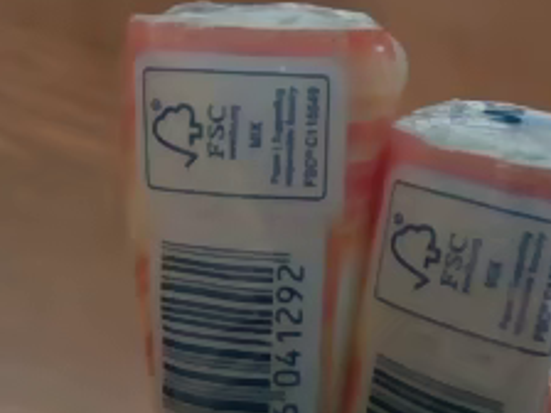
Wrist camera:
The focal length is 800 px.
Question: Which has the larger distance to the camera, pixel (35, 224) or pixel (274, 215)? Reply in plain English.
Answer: The more distant is pixel (35, 224).

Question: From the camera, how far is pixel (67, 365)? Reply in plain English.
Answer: Around 44.8 cm.

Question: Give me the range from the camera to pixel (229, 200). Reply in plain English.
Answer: Looks like 6.8 cm.

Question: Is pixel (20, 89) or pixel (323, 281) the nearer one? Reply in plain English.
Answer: The closer one is pixel (323, 281).

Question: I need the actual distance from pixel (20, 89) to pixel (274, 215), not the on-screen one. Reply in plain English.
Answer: Estimated: 42.1 cm.

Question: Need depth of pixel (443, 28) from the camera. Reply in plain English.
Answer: Around 54.4 cm.

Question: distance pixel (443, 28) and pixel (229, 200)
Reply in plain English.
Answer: Around 50.6 cm, point to point.

